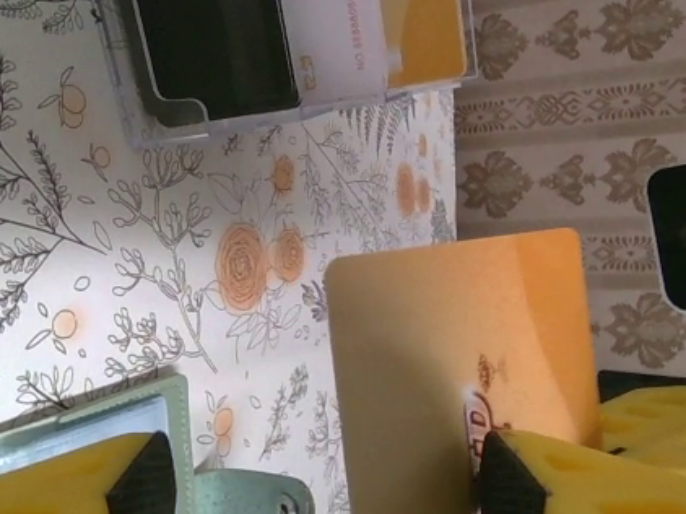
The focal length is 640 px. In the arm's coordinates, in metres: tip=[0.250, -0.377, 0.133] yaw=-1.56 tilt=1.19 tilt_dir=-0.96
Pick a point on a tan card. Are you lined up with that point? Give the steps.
Tan card: at (459, 340)
Spot straight below the gripper: (326, 460)
Offset right in the image ≈ 0.008 m
Offset up in the image ≈ 0.017 m
Image right, in the arm's axes = (cos(yaw), sin(yaw)) = (cos(-1.56), sin(-1.56)) = (0.011, -1.000)
Image up, in the arm's axes = (-sin(yaw), cos(yaw)) = (1.000, 0.011)
Move = offset right × image right + offset up × image up = 0.008 × (0.011, -1.000) + 0.017 × (1.000, 0.011) = (0.017, -0.008) m
New position = tip + move = (0.250, -0.377) + (0.017, -0.008) = (0.267, -0.385) m
Length of the move = √(0.017² + (-0.008)²) = 0.019 m
Lined up (within 0.02 m)? 0.019 < 0.02, so yes
